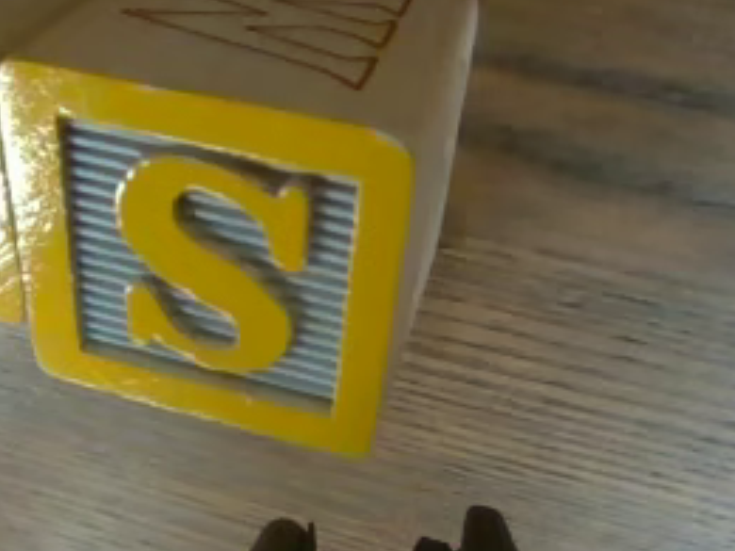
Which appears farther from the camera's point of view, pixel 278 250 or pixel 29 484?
pixel 29 484

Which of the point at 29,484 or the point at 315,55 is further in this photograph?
the point at 29,484

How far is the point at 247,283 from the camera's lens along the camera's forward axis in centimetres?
6.9

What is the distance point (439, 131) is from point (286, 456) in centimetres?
6.8

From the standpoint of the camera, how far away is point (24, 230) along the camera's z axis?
0.07m

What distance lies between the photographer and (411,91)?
64 mm

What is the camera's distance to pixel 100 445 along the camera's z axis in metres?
0.13

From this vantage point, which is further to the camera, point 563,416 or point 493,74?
point 563,416

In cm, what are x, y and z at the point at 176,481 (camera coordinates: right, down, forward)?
(-2.8, 3.0, 13.5)

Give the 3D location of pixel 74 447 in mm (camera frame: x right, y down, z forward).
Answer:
(-44, 26, 136)

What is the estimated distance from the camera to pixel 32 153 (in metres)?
0.07

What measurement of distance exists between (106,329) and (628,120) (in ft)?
0.17

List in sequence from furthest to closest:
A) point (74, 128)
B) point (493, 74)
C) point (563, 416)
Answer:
point (563, 416)
point (493, 74)
point (74, 128)

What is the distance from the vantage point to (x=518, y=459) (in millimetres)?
116

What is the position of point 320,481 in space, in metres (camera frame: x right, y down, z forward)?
(-0.007, 0.028, 0.127)

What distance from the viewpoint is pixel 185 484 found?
13.5 cm

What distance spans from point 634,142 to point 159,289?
4.7 centimetres

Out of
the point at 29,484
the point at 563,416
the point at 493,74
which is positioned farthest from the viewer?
the point at 29,484

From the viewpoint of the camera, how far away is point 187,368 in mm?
77

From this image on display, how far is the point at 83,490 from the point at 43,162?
88mm

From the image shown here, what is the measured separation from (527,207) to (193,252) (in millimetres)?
40

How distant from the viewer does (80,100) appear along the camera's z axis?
0.206 feet

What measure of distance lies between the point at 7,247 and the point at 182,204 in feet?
0.06
